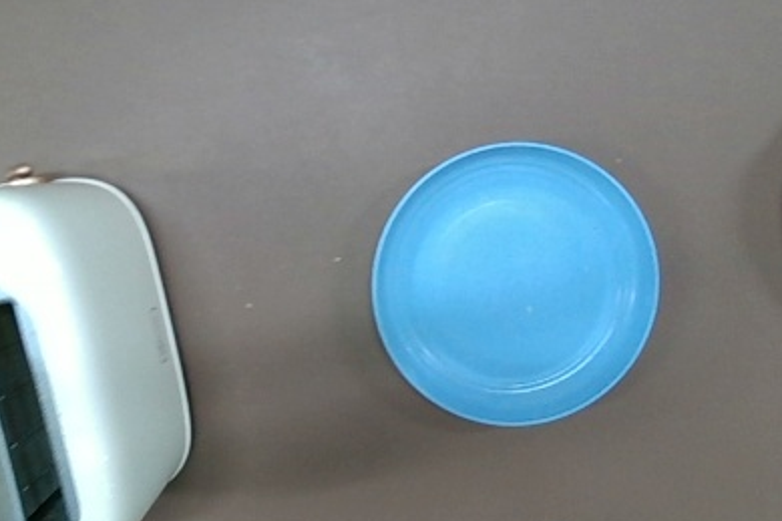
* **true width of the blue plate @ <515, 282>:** 20 centimeters
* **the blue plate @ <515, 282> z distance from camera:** 56 centimeters
